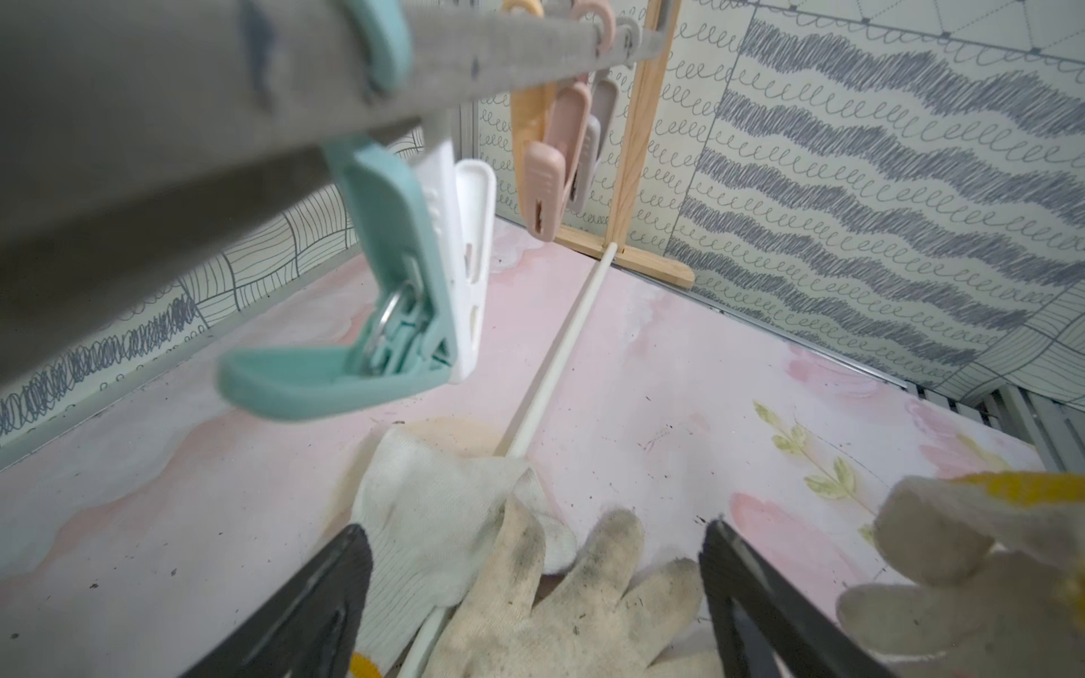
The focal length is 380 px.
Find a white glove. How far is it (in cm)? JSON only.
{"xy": [431, 498], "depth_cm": 23.4}
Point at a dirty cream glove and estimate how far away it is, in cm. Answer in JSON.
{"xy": [593, 631], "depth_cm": 21.0}
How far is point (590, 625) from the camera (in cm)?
21.2
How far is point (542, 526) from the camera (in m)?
0.244
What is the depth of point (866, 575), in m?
0.269
